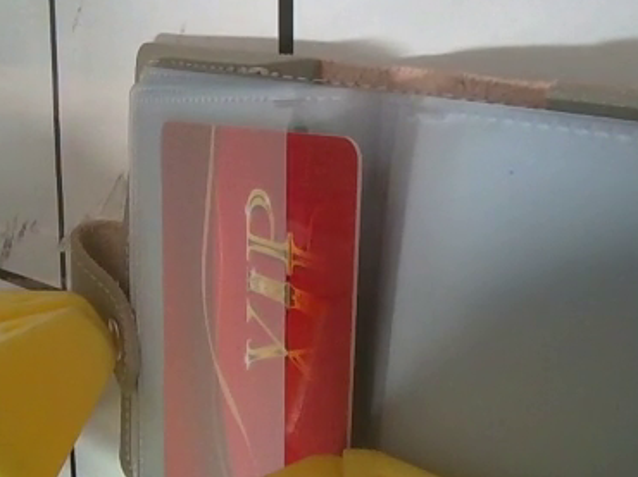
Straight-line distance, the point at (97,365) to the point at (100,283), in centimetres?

1.8 centimetres

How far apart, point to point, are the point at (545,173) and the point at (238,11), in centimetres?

7.5 centimetres

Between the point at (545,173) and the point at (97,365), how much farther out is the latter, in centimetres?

6.9 centimetres

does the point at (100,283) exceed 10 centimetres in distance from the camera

yep

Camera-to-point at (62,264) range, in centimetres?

19.4 centimetres

